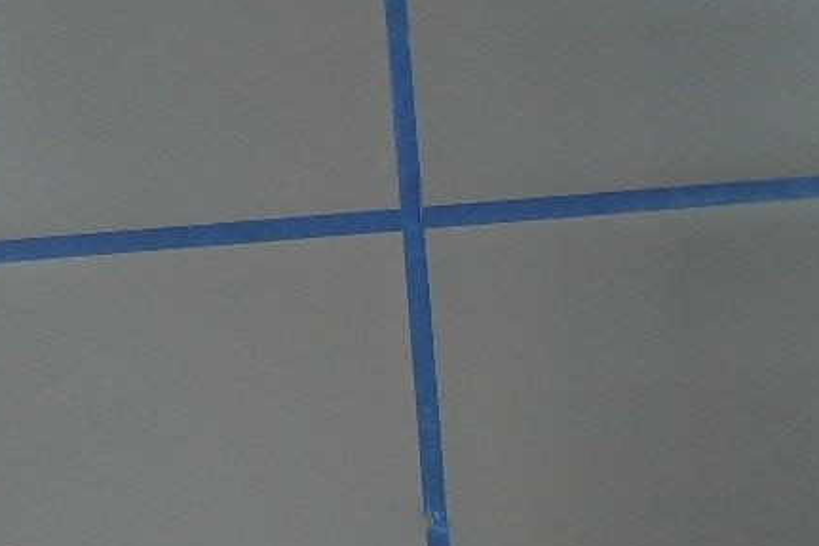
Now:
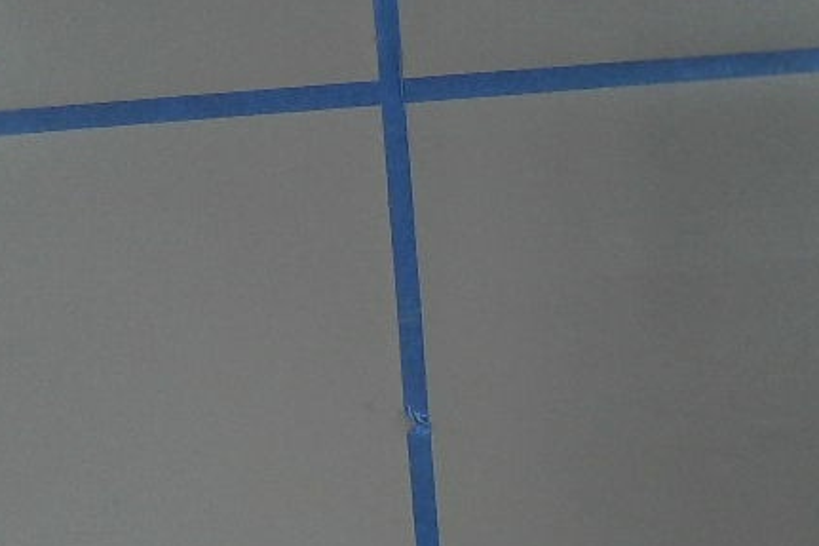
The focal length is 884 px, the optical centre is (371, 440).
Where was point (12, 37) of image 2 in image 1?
[65, 170]
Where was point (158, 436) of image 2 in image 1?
[194, 534]
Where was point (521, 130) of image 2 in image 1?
[531, 253]
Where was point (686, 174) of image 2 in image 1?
[684, 292]
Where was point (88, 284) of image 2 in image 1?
[131, 393]
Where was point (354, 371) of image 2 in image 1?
[377, 474]
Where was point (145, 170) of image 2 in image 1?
[185, 289]
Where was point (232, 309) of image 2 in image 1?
[264, 416]
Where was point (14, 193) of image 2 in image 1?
[64, 310]
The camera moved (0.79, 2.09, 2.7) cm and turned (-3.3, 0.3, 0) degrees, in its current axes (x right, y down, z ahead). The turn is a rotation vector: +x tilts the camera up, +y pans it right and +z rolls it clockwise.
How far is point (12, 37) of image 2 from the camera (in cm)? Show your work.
In image 1: (65, 170)
Lens distortion: small
With the camera's turn undone = (65, 170) rotated by (3.3, -0.3, 0) degrees = (54, 113)
Parallax in y = 113 − 37 = 76 px
Pixels from centre = 113 − 440 = -327 px
Depth = (focal length × move down − pixels from centre × move ahead) ÷ parallax = (884 × 2.09 − (-327) × 2.7) ÷ 76 = (1847.56 − (-882.9)) ÷ 76 = 2730.46 ÷ 76 = 35.9 cm
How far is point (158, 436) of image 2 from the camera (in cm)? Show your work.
In image 1: (194, 534)
Lens distortion: small
With the camera's turn undone = (194, 534) rotated by (3.3, -0.3, 0) degrees = (190, 483)
Parallax in y = 483 − 436 = 47 px
Pixels from centre = 483 − 440 = 43 px
Depth = (focal length × move down − pixels from centre × move ahead) ÷ parallax = (884 × 2.09 − 43 × 2.7) ÷ 47 = (1847.56 − 116.1) ÷ 47 = 1731.46 ÷ 47 = 36.8 cm
